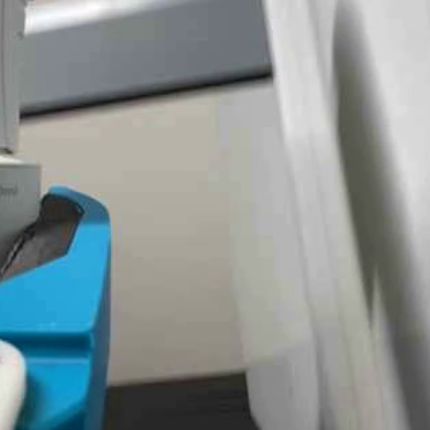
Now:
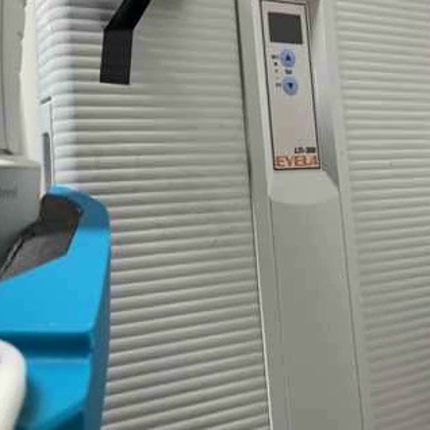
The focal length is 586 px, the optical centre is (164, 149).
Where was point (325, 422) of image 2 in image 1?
out of view
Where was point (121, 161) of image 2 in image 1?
out of view
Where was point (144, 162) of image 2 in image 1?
out of view
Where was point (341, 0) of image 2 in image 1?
out of view
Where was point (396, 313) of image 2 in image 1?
out of view
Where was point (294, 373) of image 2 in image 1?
out of view
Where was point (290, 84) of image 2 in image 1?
out of view
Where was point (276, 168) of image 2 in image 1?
out of view
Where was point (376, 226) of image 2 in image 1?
out of view
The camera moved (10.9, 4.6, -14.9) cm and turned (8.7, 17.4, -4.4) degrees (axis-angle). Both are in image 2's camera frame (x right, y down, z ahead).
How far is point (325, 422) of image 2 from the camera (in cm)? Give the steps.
Match in image 1: out of view, so can't triangulate
Estimated depth ≈ 36.0 cm
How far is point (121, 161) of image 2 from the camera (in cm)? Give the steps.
Match in image 1: out of view, so can't triangulate
Estimated depth ≈ 34.4 cm
